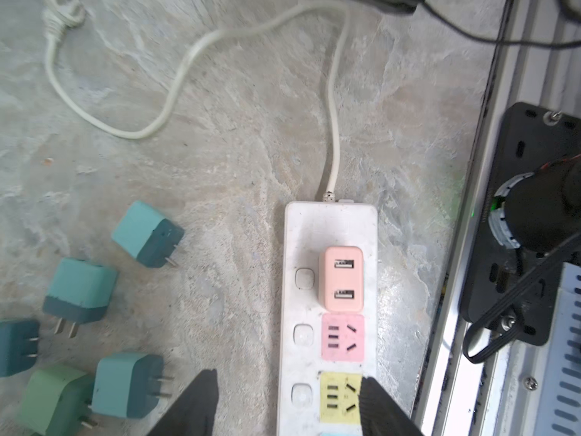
Operator: Depth order question: does the point at (446, 32) come after the yellow socket at (339, 396) going away from the camera? Return a boolean.
Robot: True
Operator: How far from the camera would you say the pink socket at (342, 338) is? Roughly is fine.
Robot: Seen from the camera, the pink socket at (342, 338) lies at a depth of 20 cm.
Operator: Depth reading at the white power strip at (331, 223)? Roughly is fine.
Robot: Judging by eye, the white power strip at (331, 223) is 22 cm from the camera.
Operator: I'm trying to tell which is farther from the camera, the point at (0, 159) or the point at (318, 292).
Robot: Between the point at (0, 159) and the point at (318, 292), the greater distance from the camera belongs to the point at (0, 159).
Operator: Less than 40 cm from the camera: is that where the point at (371, 77) is? Return a boolean.
Robot: True
